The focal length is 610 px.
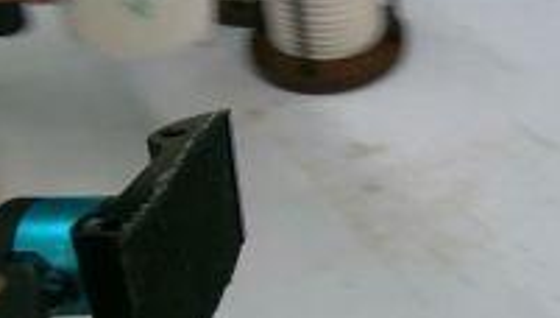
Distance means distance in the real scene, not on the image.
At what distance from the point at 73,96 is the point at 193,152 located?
1.106ft

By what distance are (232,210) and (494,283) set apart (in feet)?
0.604

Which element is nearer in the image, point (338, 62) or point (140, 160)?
point (140, 160)

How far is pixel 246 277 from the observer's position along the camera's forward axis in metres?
0.282

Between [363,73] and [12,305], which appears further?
[363,73]

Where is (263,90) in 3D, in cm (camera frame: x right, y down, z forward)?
(-0.9, -4.2, 39.0)

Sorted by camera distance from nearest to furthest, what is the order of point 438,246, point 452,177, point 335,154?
point 438,246, point 452,177, point 335,154

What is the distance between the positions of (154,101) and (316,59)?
103 millimetres

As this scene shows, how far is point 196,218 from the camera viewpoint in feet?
0.309

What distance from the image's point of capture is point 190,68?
16.48 inches

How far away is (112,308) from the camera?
0.249 ft

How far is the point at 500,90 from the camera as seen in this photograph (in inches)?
14.14

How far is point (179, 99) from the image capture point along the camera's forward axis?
1.295 ft

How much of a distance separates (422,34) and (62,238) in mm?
368

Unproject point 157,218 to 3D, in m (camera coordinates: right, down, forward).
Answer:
(-0.015, 0.008, 0.082)

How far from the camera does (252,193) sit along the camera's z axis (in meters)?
0.322

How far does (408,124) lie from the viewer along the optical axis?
34.7 centimetres

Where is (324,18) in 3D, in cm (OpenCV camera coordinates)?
(2.8, -8.4, 36.8)

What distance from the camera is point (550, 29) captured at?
40.3cm

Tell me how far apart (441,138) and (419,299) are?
110mm

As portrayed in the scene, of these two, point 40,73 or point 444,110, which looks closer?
point 444,110

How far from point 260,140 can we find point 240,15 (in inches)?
5.17

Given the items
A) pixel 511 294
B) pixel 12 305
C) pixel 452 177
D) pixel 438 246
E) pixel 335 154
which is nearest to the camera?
pixel 12 305
